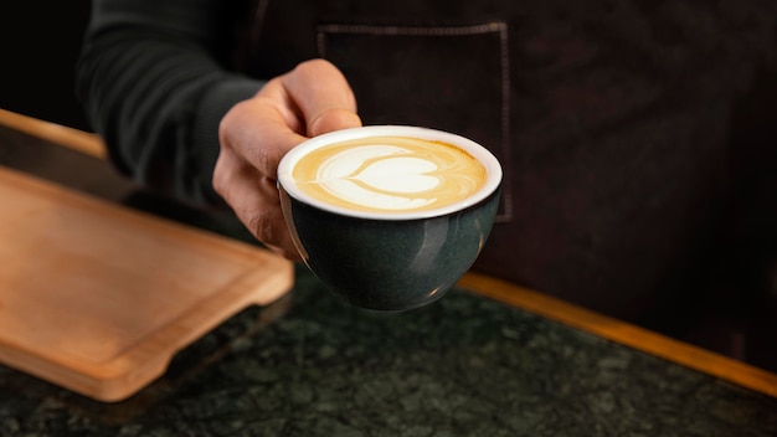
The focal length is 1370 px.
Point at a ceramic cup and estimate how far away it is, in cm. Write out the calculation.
Pixel: (390, 210)
Edge pixels: (283, 210), (494, 212)
Size in the image = √((494 − 283)² + (212 − 210)²) = 211 px
Actual size ≈ 9.2 cm
Distance from the camera = focal length × actual size / size in the image = 1370 × 9.2 / 211 = 59.7 cm
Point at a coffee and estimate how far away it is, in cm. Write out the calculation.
Pixel: (389, 174)
Edge pixels: (292, 174), (485, 174)
Size in the image = 485 − 292 = 193 px
Actual size ≈ 8.8 cm
Distance from the camera = focal length × actual size / size in the image = 1370 × 8.8 / 193 = 62.5 cm
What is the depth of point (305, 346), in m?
0.799
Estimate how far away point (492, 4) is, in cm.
92.9
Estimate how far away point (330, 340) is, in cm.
80.6
